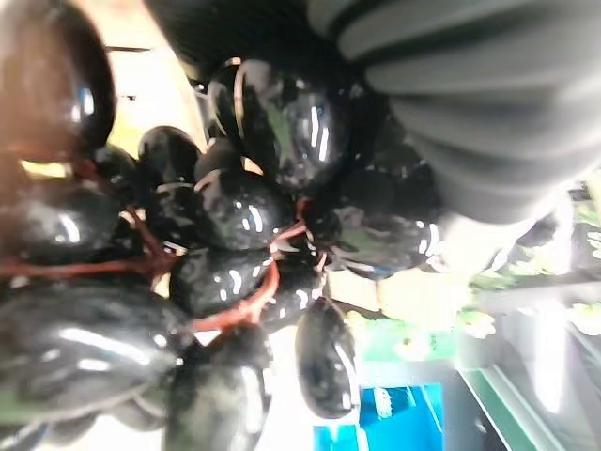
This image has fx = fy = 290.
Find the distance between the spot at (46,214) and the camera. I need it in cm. 6.8
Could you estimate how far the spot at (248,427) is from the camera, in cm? 6.6
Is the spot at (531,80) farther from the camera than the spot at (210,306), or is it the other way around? spot at (210,306)
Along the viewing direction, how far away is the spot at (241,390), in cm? 6.7
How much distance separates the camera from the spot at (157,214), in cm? 8.7
